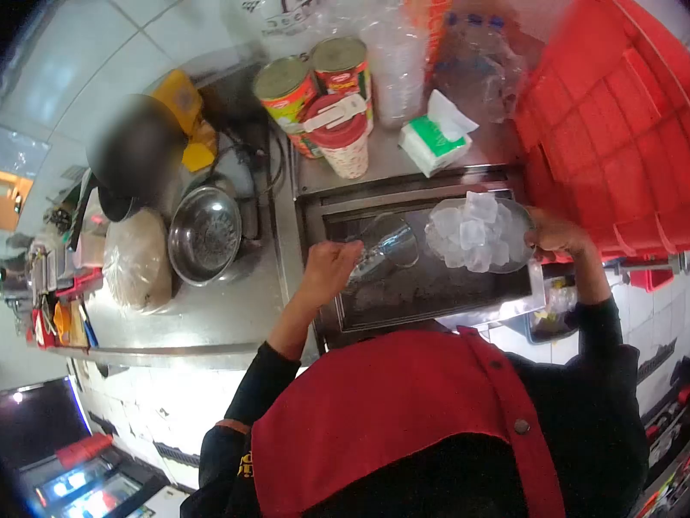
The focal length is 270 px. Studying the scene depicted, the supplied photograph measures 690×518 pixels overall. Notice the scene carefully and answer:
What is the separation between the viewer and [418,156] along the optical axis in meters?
0.450

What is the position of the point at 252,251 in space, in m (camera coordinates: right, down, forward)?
(-0.198, -0.015, 0.548)

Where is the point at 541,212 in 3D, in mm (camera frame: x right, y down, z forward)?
(287, -69, 308)

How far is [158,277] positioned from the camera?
498mm

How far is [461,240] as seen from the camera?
351 mm

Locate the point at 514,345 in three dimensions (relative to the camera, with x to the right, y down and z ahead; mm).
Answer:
(951, 494, 1229)

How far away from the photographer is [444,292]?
0.766m

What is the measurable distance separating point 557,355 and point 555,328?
1.846 ft

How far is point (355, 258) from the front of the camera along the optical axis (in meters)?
0.341

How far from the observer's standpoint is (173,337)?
0.587 metres

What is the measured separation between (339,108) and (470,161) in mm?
315

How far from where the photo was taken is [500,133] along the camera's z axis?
467 mm

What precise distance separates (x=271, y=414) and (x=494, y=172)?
59.8 centimetres

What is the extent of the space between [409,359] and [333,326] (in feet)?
1.028

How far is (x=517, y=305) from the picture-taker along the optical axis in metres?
0.483

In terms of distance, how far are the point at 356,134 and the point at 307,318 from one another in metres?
0.249

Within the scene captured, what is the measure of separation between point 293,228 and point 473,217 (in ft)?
1.057

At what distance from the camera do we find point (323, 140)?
335 millimetres
